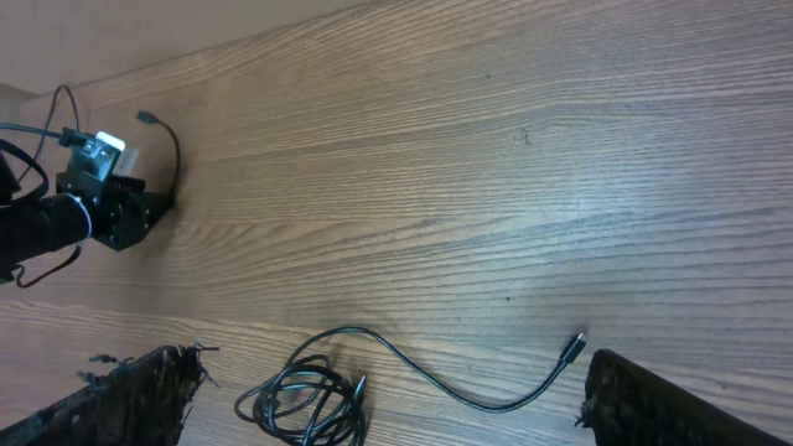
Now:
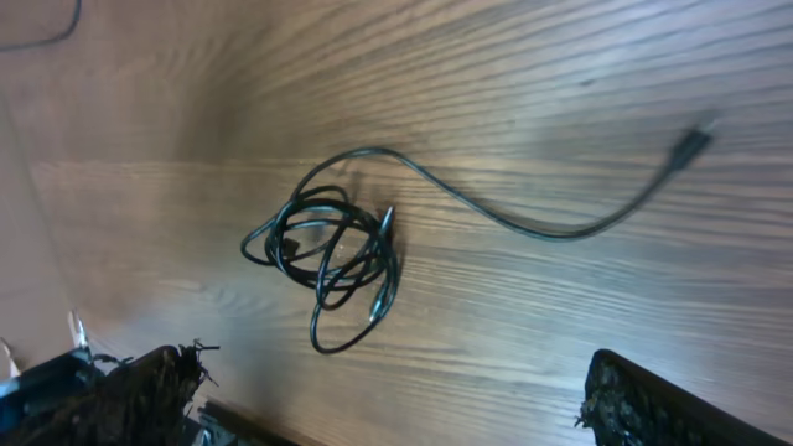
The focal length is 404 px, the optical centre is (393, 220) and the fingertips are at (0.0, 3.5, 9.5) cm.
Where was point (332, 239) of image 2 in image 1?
[311, 401]
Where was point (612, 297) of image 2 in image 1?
out of view
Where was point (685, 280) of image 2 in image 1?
out of view
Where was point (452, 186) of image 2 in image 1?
[415, 362]
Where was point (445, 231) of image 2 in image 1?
[406, 398]
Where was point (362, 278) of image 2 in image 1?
[334, 438]
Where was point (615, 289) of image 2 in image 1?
out of view
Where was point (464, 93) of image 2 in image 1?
[426, 294]
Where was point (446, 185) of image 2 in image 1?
[410, 361]
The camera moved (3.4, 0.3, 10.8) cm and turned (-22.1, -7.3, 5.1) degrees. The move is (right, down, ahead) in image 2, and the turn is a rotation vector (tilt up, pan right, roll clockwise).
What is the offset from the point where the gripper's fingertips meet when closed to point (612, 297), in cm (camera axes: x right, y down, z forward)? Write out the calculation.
Match in image 1: out of view, so can't triangulate
Depth ~ 26.9 cm
Right of the camera ~ 14.8 cm
Down from the camera ~ 5.2 cm
From the fingertips = (right, down, depth) - fingertips = (14.8, 5.2, 26.9) - (0.0, 3.5, 9.5) = (14.8, 1.7, 17.4) cm
Would closing now pinch that exact spot? no
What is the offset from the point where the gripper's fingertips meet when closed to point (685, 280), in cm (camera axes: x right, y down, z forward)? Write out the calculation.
Match in image 1: out of view, so can't triangulate
Depth ~ 24.4 cm
Right of the camera ~ 17.9 cm
Down from the camera ~ 3.7 cm
From the fingertips = (right, down, depth) - fingertips = (17.9, 3.7, 24.4) - (0.0, 3.5, 9.5) = (17.9, 0.2, 14.9) cm
Would closing now pinch that exact spot? no
